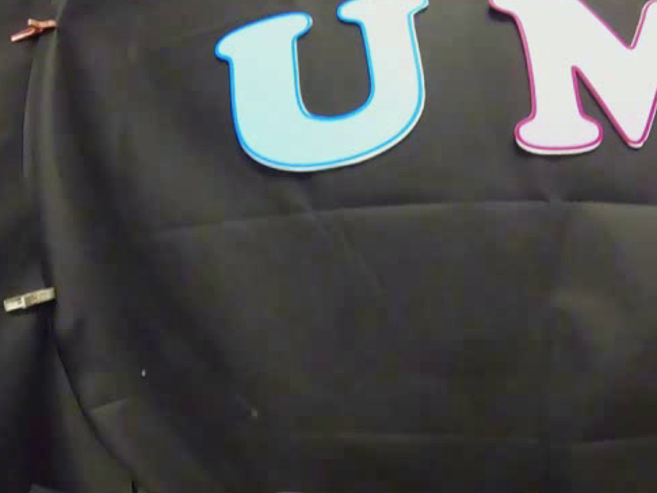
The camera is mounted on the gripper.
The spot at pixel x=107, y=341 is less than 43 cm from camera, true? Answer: No
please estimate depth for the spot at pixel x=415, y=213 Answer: 53 cm
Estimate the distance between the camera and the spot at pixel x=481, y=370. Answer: 51 cm
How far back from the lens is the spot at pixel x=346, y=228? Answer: 57 cm
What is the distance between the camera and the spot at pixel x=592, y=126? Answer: 45 cm
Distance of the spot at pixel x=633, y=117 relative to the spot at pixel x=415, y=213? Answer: 31 cm
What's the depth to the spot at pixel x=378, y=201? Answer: 55 cm
